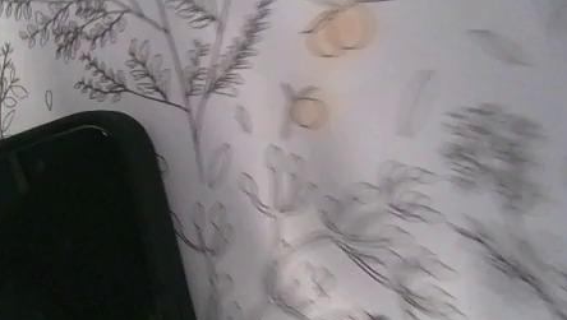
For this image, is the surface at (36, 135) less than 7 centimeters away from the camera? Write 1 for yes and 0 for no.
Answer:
0
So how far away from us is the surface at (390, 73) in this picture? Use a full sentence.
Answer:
From where the picture was taken, the surface at (390, 73) is about 11.8 centimeters away.
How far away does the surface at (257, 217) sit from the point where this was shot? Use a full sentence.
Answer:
The z-distance from the camera to the surface at (257, 217) is 13.1 centimeters.
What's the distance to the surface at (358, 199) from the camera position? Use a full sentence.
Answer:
The surface at (358, 199) lies at roughly 12.3 centimeters from the camera.
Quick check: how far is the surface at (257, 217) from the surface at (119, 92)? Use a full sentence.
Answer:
The Euclidean distance from the surface at (257, 217) to the surface at (119, 92) measures 5.0 centimeters.
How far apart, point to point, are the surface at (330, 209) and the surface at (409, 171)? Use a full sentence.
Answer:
Going straight from the surface at (330, 209) to the surface at (409, 171) covers 1.9 centimeters.
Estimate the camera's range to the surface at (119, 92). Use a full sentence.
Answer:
The camera is separated from the surface at (119, 92) by 14.1 centimeters.
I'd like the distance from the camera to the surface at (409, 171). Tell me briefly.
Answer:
The scene depth at the surface at (409, 171) is 11.9 centimeters.
